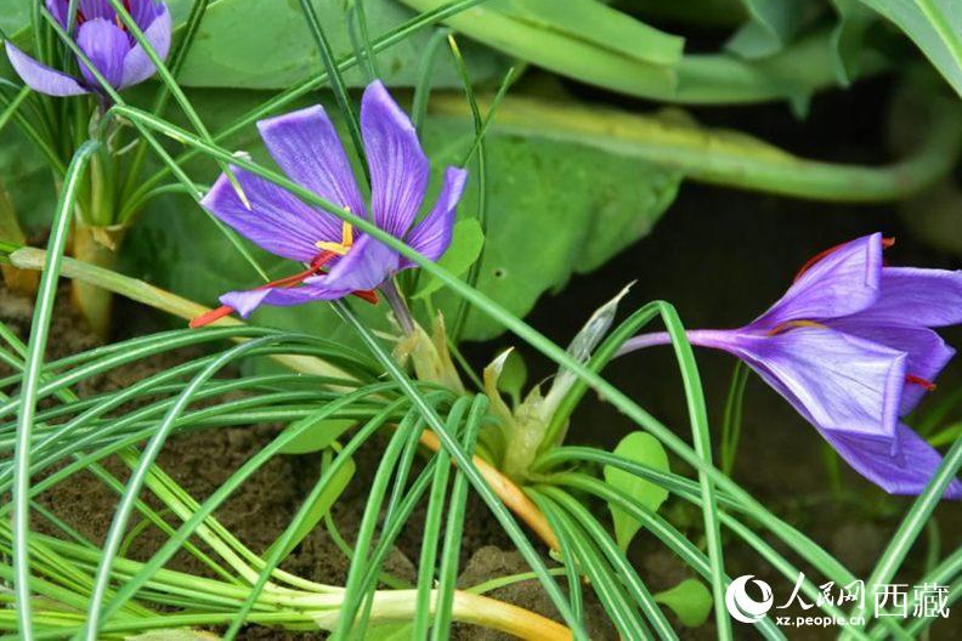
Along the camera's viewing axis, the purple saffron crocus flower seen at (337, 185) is 0.320m out.
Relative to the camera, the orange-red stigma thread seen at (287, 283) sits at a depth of 0.325m.
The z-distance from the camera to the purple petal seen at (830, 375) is 0.318m.
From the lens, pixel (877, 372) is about 0.313m away.
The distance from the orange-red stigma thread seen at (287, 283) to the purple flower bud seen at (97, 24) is 0.055m.
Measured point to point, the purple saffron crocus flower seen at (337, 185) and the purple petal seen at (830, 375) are 0.088m apart.
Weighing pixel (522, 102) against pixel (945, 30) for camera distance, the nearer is pixel (945, 30).
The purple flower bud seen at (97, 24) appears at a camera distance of 0.329m.
